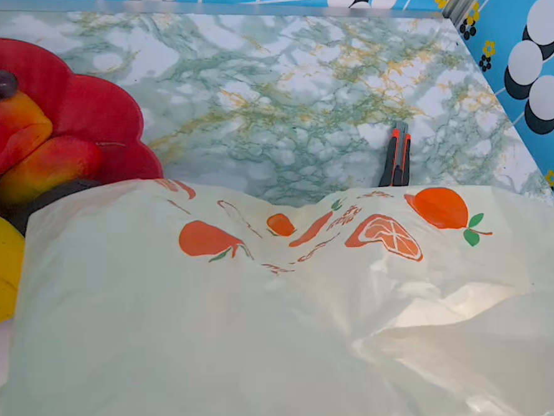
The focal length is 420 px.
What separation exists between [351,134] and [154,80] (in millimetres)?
246

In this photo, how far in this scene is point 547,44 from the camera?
647mm

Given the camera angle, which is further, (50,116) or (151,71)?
(151,71)

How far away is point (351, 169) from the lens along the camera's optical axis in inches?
22.31

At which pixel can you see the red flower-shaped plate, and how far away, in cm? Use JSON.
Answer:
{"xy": [98, 113], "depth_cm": 48.6}

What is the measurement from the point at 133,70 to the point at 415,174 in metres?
0.37

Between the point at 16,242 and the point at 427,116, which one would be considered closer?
the point at 16,242

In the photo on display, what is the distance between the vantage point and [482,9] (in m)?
0.76

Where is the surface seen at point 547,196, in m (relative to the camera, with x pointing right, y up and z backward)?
(0.464, 0.018, -0.631)

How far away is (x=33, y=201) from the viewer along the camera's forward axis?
426 millimetres

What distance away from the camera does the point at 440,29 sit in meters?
0.76

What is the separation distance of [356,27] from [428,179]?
279 millimetres

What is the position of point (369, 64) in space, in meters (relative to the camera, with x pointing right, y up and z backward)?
(0.150, 0.219, -0.664)

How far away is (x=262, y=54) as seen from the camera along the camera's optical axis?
2.021 feet

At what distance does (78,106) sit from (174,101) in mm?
97

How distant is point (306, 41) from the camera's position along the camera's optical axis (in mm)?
649

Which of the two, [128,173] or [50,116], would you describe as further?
[50,116]

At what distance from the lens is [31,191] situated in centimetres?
43.5
